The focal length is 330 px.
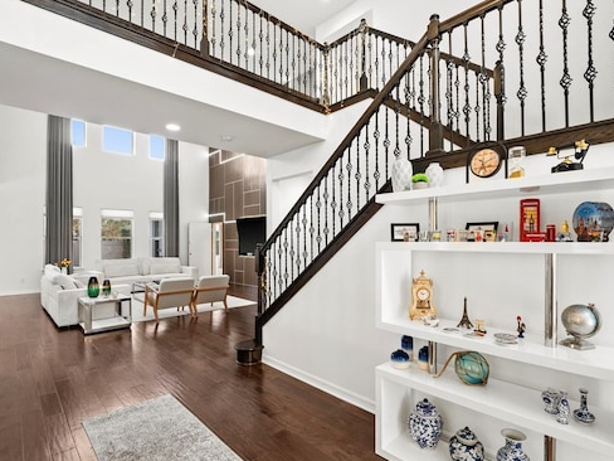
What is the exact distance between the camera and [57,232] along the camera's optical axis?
31.2 ft

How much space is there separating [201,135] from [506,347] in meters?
4.56

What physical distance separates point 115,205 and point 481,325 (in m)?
11.2

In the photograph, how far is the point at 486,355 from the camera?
214 cm

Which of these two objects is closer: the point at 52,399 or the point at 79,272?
the point at 52,399

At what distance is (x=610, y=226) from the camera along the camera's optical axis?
4.98ft

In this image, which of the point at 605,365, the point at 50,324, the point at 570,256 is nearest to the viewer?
the point at 605,365

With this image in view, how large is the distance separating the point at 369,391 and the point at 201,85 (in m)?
3.59

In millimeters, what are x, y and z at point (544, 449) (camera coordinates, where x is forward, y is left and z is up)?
(1727, -1286, -1182)

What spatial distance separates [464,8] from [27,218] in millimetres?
11181

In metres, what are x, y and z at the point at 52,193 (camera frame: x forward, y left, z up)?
(9.53, 7.03, 1.01)

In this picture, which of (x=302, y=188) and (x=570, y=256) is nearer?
(x=570, y=256)

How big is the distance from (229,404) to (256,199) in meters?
7.38

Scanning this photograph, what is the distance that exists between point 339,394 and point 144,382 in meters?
2.01

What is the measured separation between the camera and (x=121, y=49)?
3.31 m

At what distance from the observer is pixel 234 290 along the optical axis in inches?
373

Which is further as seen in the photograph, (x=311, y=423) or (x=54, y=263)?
(x=54, y=263)

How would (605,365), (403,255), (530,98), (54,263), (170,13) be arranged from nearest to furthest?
(605,365)
(403,255)
(530,98)
(170,13)
(54,263)

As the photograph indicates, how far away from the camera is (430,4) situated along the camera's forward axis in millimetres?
5416

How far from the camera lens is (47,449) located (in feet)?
7.70

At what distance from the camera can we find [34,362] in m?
4.03

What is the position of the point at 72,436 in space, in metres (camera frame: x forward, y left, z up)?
(2.50, 1.73, -1.53)

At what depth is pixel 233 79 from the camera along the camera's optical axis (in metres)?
4.11
